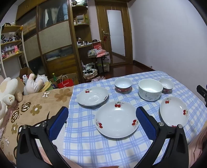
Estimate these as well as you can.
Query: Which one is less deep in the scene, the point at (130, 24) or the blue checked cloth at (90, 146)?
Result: the blue checked cloth at (90, 146)
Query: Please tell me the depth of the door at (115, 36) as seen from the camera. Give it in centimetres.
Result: 183.7 cm
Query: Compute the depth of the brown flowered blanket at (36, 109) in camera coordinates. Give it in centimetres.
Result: 39.8 cm
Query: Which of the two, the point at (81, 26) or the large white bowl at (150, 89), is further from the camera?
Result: the point at (81, 26)
